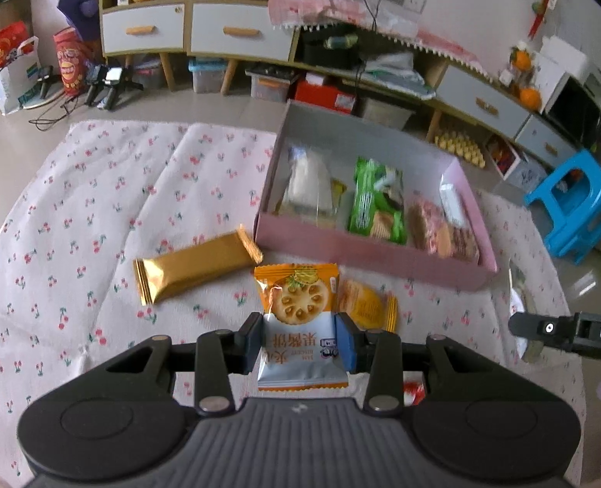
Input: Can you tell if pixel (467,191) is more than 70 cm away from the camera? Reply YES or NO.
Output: NO
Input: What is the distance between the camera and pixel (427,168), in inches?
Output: Roughly 14.8 in
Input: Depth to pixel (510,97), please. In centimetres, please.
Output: Roughly 81.3 cm
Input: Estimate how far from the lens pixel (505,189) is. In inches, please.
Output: Roughly 42.7 in
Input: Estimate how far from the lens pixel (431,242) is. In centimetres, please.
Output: Roughly 27.0 cm
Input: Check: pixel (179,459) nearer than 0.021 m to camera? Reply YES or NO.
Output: NO
